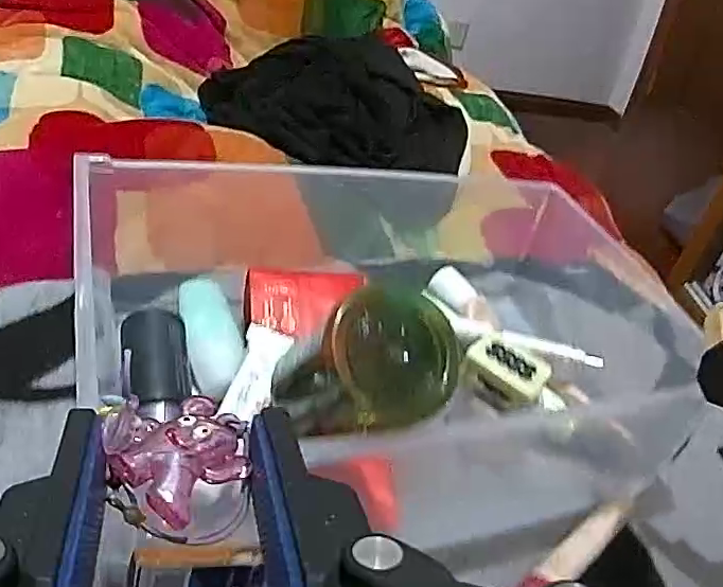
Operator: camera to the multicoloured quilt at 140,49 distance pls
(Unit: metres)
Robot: 0.706
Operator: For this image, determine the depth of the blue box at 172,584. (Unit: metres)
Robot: 0.169
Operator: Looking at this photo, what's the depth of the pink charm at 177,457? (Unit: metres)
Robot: 0.110
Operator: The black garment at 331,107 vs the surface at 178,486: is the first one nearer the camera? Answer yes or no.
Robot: No.
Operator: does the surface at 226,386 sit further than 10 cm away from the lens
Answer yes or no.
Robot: Yes.
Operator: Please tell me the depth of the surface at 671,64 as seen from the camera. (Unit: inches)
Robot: 84.6
